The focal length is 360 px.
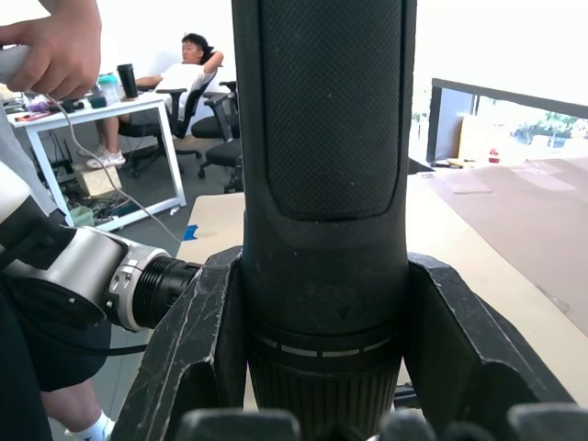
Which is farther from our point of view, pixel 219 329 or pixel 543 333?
pixel 543 333

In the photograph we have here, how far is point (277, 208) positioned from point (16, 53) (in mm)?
435

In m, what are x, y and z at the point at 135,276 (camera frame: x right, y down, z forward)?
(-0.119, 0.043, 0.264)

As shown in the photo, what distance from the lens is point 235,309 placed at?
0.240ft

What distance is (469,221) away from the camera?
0.496 m

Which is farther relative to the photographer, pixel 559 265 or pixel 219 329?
pixel 559 265

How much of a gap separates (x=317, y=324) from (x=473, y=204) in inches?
21.27

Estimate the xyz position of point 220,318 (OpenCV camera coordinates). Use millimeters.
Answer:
(-13, 17, 62)

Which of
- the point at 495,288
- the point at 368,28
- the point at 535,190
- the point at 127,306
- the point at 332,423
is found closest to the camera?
the point at 368,28

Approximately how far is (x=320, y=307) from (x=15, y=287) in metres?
0.279

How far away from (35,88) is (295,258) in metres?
0.450

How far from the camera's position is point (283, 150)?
0.063 metres

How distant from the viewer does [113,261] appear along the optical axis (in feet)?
0.908

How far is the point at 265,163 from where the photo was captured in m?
0.066

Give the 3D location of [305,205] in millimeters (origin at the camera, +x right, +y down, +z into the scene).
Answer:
(1, -2, 65)

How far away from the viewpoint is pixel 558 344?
30.2cm

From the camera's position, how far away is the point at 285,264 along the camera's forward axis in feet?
0.229

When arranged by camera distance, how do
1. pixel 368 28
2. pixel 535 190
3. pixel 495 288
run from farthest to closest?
1. pixel 535 190
2. pixel 495 288
3. pixel 368 28

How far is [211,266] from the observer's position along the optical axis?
3.07 inches

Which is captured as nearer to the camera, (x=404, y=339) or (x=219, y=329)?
(x=219, y=329)

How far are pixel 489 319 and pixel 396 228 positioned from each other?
23 millimetres

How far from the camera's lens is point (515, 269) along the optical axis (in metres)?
0.397

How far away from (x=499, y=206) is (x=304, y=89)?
557mm
